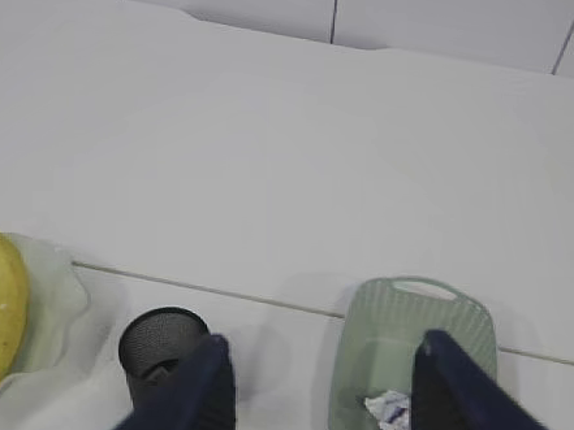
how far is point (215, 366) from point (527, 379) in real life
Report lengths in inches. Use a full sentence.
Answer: The distance separating point (527, 379) and point (215, 366) is roughly 26.5 in.
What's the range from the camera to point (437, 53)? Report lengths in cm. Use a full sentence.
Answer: The camera is separated from point (437, 53) by 110.9 cm.
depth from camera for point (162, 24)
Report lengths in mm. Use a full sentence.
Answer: Seen from the camera, point (162, 24) lies at a depth of 1169 mm.
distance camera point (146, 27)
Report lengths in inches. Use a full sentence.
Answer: From the viewpoint of this photo, point (146, 27) is 45.6 in away.
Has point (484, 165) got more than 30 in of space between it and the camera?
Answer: yes
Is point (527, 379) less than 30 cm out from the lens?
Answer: no
